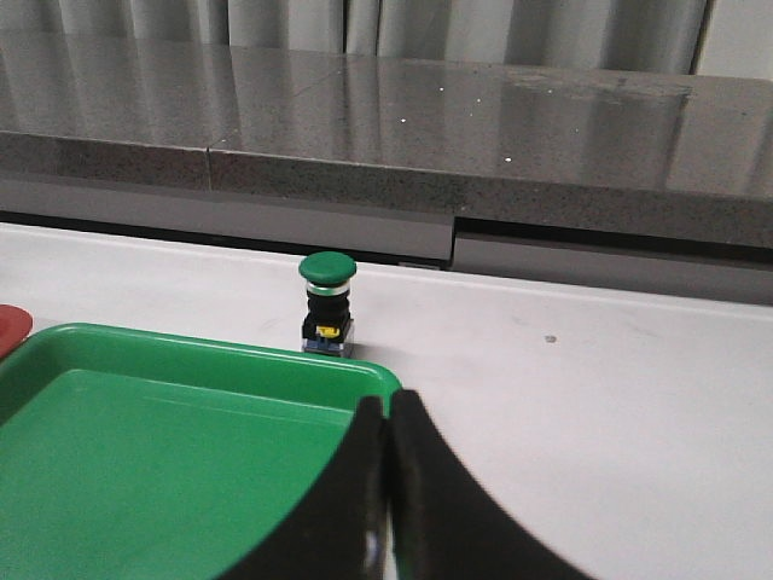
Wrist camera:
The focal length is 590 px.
Input: how far the green button seen at 329,268 from gripper fingers
Output: 278 millimetres
Input: In the gripper's frame of reference, is the green tray seen at 157,452 up or down from the jaws' axis, and how much?
Output: 144 millimetres down
Input: Test item: indicate whether the green tray seen at 157,452 is located left or right of the gripper.
Output: Left
Input: would 430 millimetres of forward travel leave the gripper short of the green tray seen at 157,452
Yes or no?
Output: No
